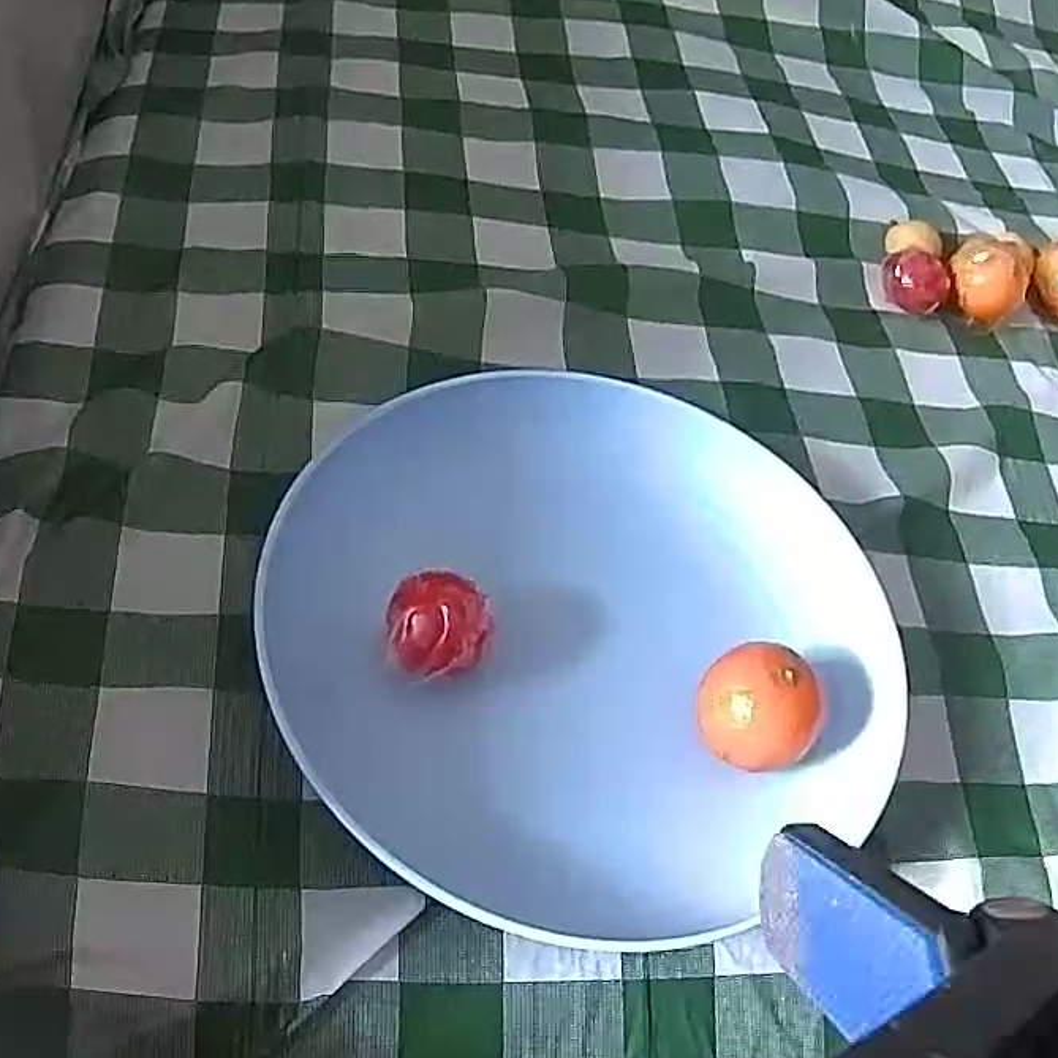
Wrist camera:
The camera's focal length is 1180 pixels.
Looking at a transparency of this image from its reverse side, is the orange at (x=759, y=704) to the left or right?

left

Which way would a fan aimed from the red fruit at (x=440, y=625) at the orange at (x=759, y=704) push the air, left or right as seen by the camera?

right

